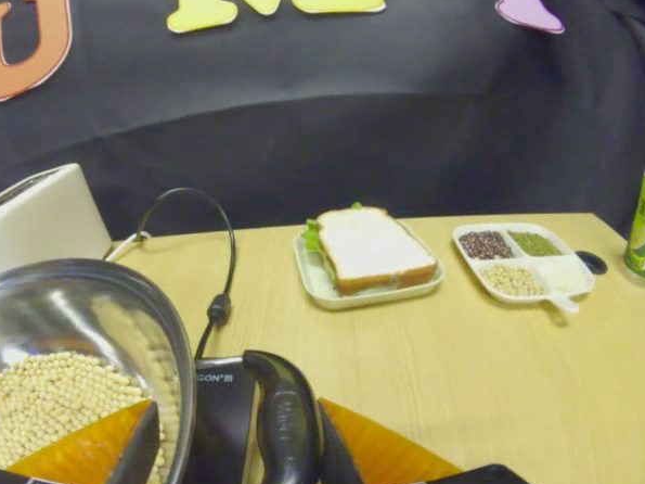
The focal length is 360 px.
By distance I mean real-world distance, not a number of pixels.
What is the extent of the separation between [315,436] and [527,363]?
230 mm

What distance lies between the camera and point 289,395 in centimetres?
12.8

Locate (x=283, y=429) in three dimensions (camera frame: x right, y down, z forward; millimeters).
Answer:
(-11, 78, 112)

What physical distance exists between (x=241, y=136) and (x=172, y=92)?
140mm

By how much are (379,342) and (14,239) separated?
0.374 metres

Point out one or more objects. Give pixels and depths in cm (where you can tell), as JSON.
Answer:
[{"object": "black cable", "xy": [219, 307]}, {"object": "wooden table", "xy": [514, 394], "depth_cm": 22.2}, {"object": "sandwich plate", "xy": [368, 254], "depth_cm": 35.5}, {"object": "divided tray", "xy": [519, 260], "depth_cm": 35.6}, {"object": "pot", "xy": [15, 330], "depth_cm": 18.3}, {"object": "black induction cooktop", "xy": [215, 418], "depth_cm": 16.7}]

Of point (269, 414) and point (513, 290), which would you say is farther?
point (513, 290)

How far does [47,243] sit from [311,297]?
0.997 ft

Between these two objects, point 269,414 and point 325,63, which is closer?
point 269,414

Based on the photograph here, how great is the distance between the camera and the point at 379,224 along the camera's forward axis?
407mm

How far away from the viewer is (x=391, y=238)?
0.381 metres

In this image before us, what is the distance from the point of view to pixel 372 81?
0.507 m

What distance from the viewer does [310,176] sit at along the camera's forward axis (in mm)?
572

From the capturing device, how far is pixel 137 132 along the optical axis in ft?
1.604

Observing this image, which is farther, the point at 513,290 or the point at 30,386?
the point at 513,290

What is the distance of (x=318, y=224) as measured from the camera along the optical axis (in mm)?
416

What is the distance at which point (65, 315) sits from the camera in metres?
0.193

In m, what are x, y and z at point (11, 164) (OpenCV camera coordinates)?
(-0.553, -0.187, 0.438)
